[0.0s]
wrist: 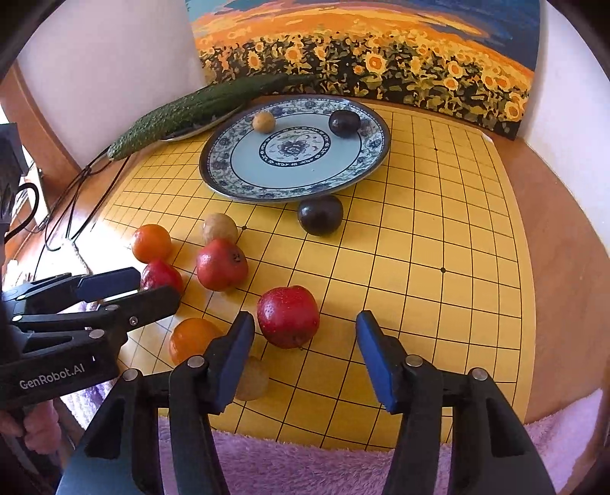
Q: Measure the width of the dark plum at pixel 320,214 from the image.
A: 29 millimeters.
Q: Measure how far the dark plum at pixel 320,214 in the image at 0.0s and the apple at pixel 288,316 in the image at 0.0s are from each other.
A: 67 millimeters.
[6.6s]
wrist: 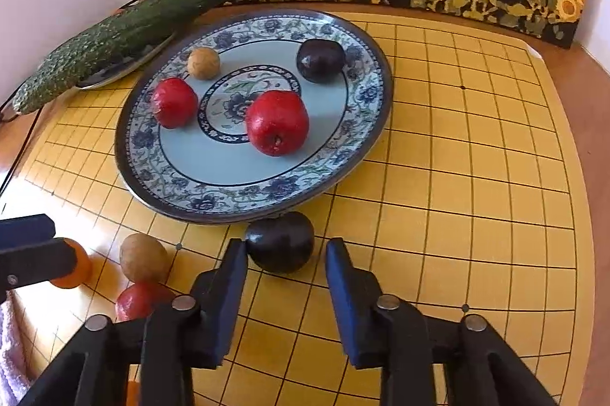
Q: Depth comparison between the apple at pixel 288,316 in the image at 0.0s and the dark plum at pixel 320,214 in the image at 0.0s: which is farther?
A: The dark plum.
